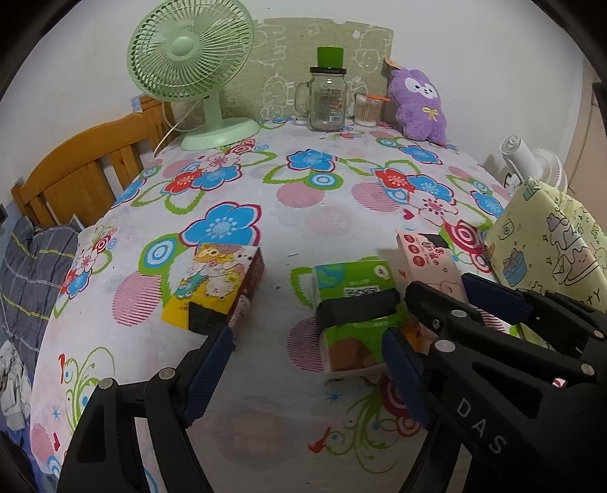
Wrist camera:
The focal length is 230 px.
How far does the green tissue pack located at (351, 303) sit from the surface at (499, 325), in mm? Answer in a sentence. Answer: distance from the surface at (499, 325) to the green tissue pack located at (351, 303) is roughly 138 mm
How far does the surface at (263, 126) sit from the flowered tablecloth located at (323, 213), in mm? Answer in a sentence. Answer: distance from the flowered tablecloth located at (323, 213) to the surface at (263, 126) is roughly 357 mm
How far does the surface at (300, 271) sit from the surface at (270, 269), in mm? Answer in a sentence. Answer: distance from the surface at (270, 269) to the surface at (300, 271) is roughly 23 mm
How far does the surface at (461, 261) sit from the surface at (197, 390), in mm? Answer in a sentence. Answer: distance from the surface at (197, 390) to the surface at (461, 261) is roughly 227 mm
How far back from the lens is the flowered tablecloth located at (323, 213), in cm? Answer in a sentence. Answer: In this image, the depth of the flowered tablecloth located at (323, 213) is roughly 22.7 cm.
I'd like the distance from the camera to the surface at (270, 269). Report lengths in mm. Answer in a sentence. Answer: The surface at (270, 269) has a depth from the camera of 181 mm.
